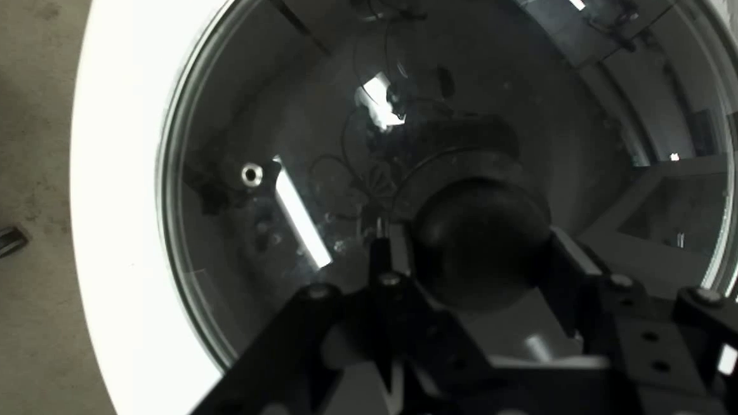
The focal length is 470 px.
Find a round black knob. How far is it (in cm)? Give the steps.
Location: (482, 242)
Edges: (481, 179), (481, 312)
Size in the image = 312 - 179 = 133 px
Real size ~ 4.6 cm
Distance from the camera = focal length * real size / size in the image = 470 * 4.6 / 133 = 16.3 cm
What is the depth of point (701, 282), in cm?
22.5
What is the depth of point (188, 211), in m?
0.225
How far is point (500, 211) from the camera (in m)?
0.154
